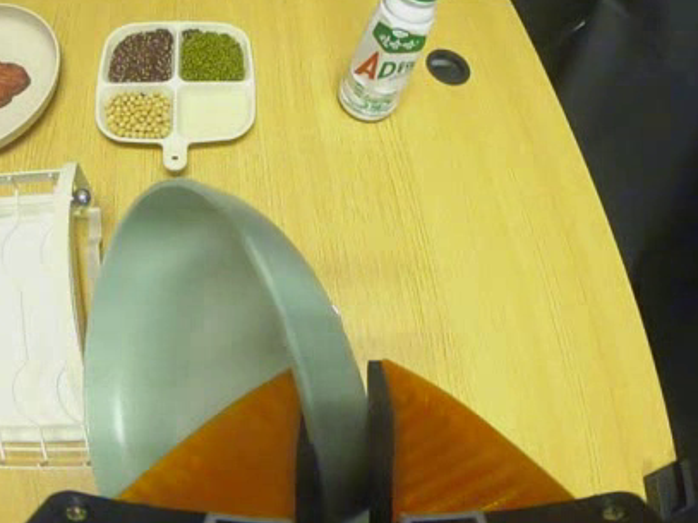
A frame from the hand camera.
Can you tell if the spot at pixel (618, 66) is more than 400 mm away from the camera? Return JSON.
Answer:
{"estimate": true}
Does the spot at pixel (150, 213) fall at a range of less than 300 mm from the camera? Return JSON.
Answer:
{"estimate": true}
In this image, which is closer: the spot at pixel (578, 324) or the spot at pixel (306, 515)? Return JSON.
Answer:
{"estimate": "spot at pixel (306, 515)"}
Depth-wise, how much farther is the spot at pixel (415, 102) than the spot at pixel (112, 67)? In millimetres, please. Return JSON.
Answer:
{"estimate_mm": 85}
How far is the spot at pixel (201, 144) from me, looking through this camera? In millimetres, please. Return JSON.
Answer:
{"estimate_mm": 508}
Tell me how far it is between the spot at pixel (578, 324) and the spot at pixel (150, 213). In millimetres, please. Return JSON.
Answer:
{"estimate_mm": 455}
